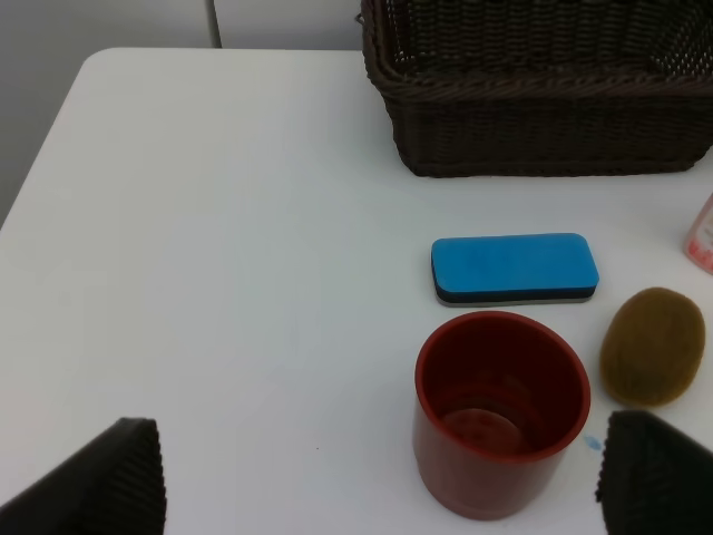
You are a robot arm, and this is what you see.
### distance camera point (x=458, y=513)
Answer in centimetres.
37.9

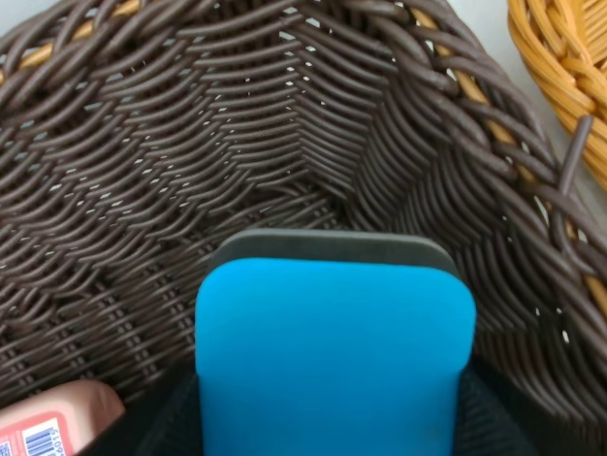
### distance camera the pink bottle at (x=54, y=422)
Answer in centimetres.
18.4

